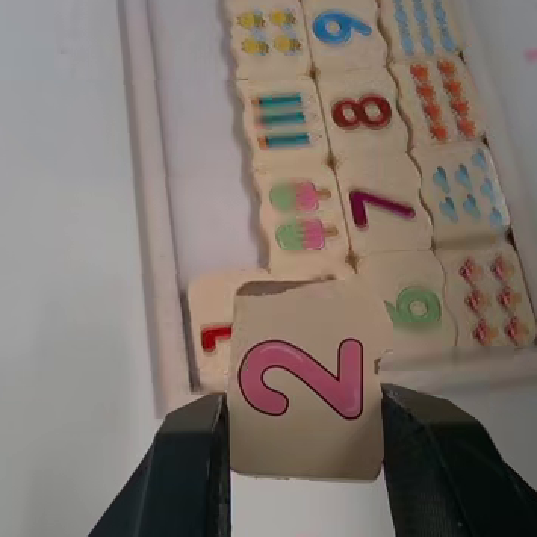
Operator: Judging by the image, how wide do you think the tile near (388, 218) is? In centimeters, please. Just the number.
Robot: 2.6
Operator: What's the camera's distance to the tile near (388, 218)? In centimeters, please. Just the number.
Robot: 20.1
